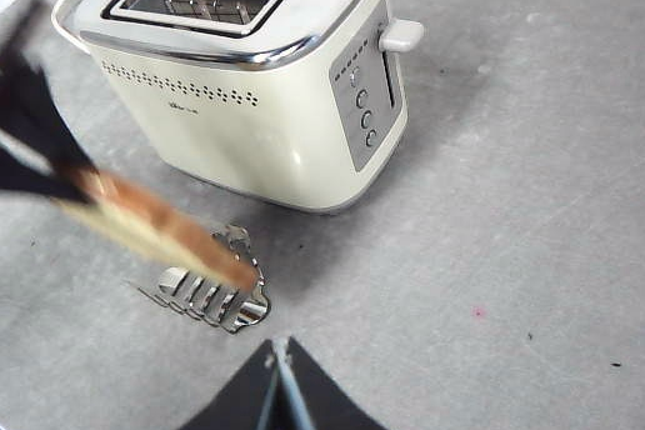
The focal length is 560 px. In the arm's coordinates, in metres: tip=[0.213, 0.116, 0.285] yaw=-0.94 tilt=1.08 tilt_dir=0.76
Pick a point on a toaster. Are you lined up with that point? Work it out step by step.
Toaster: at (251, 61)
Where the gripper would land if lowered vertically: below the picture
Gap right in the picture ≈ -0.041 m
Gap up in the picture ≈ 0.270 m
Picture right, in the arm's axes = (cos(yaw), sin(yaw)) = (cos(-0.94), sin(-0.94)) = (0.590, -0.808)
Picture up, in the arm's axes = (-sin(yaw), cos(yaw)) = (0.808, 0.590)
Move = gap right * picture right + gap up * picture up = -0.041 * (0.590, -0.808) + 0.270 * (0.808, 0.590) = (0.194, 0.192) m
Target = tip + move = (0.213, 0.116) + (0.194, 0.192) = (0.407, 0.308) m
Distance to move = sqrt(0.194^2 + 0.192^2) = 0.273 m
Lined up (within 0.02 m)? 0.273 >= 0.02, so no
